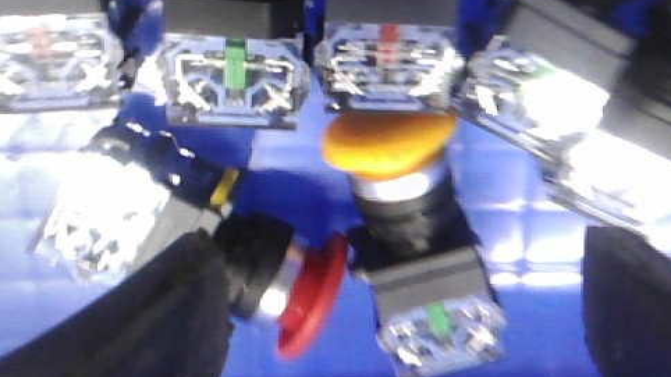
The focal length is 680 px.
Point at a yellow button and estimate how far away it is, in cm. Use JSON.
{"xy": [387, 141], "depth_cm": 16.8}
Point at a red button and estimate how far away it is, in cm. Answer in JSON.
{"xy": [313, 297], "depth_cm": 18.4}
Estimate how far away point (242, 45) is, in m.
0.157
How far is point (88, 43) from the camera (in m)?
0.155
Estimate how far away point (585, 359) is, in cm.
22.8
